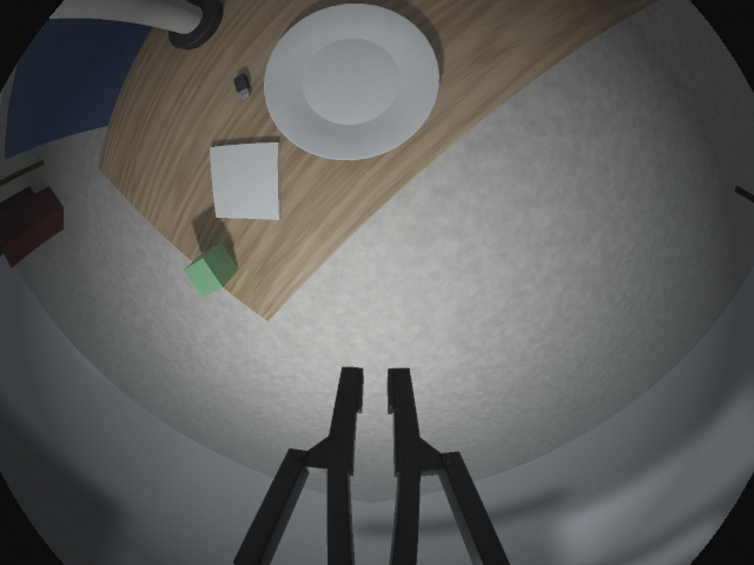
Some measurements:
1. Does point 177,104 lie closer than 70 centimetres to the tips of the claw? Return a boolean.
true
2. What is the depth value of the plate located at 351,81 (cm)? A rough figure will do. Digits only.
25
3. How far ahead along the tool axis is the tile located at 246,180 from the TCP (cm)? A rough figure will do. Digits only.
26
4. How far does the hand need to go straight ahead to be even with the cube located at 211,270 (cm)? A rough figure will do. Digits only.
21
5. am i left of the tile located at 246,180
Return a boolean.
false
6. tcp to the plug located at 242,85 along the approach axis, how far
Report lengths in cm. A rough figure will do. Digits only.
26
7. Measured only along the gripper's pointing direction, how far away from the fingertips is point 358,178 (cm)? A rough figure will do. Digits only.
26
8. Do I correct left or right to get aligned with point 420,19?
right
